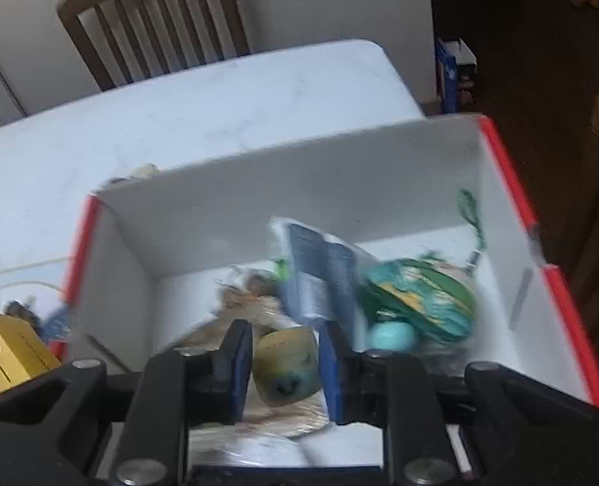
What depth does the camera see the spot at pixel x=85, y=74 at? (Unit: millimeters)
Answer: 1298 millimeters.
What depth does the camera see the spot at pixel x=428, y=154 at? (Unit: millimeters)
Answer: 321 millimeters.
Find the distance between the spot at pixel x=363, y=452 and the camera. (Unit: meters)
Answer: 0.289 meters.
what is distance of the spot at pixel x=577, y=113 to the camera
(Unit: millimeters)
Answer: 1470 millimeters.
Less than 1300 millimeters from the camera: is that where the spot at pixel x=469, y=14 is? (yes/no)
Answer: No.
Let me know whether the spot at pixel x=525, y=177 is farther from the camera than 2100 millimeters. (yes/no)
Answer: No.
